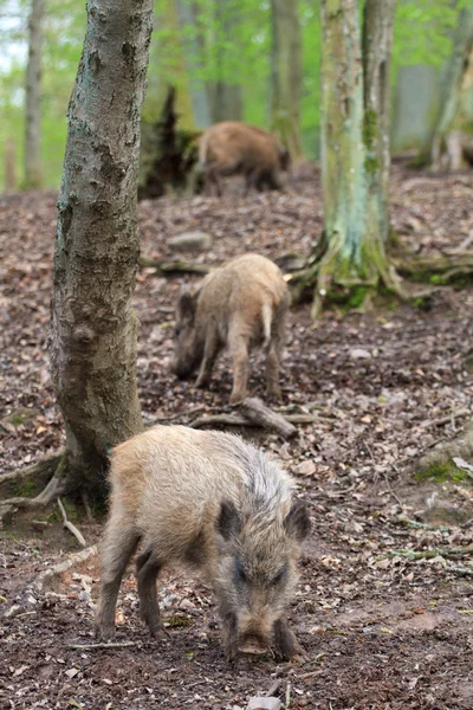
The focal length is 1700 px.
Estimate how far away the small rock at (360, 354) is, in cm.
1728.1
